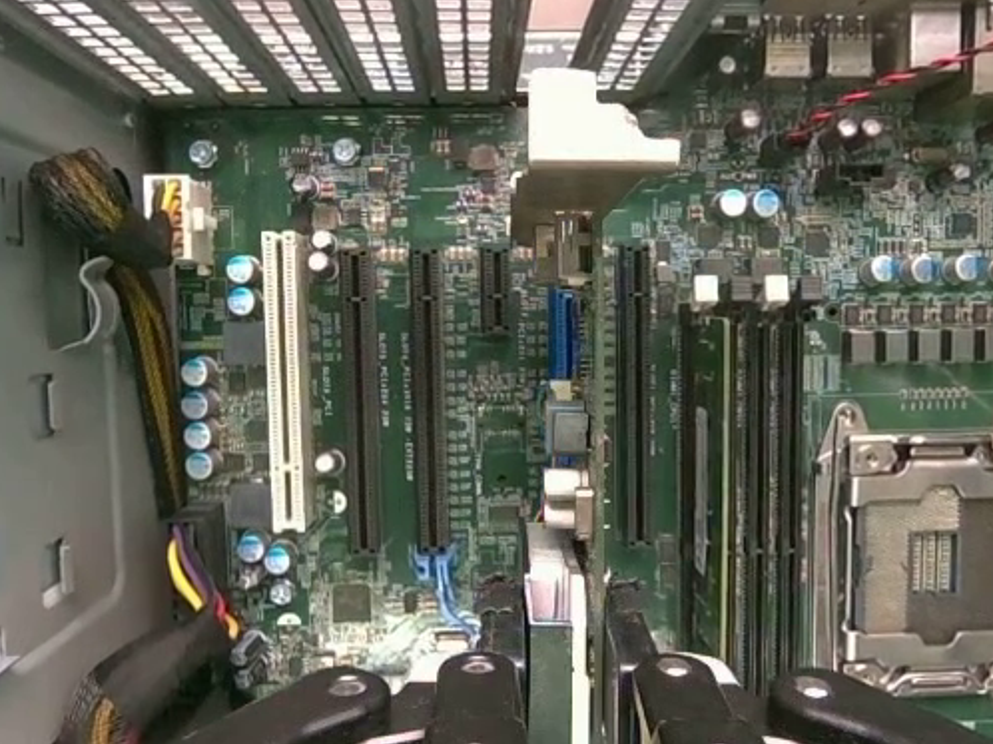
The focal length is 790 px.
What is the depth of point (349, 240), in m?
0.233
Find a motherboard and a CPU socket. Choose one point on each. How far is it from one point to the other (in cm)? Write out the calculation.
Motherboard: at (802, 383), depth ≈ 23.9 cm
CPU socket: at (930, 527), depth ≈ 24.3 cm
Gap in the image plane ≈ 6.1 cm
Depth gap = 24.3 - 23.9 = 0.4 cm
Total distance = √(gap in the image plane² + depth gap²) = √(6.1² + 0.4²) = 6.1 cm
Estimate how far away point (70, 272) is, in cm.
18.7
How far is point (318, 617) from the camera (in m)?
0.239
